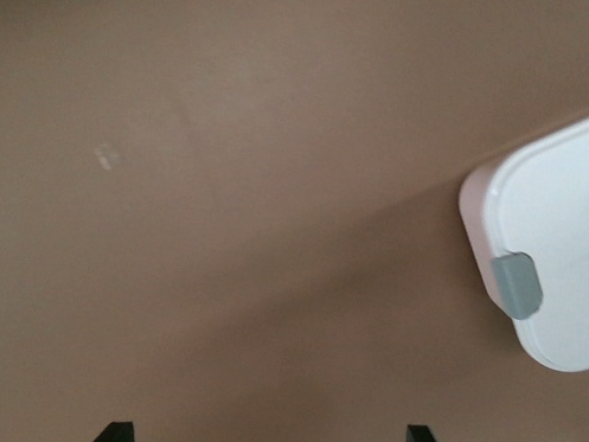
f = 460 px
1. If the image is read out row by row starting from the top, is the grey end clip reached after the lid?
yes
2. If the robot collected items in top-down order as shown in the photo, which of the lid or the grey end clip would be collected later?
the grey end clip
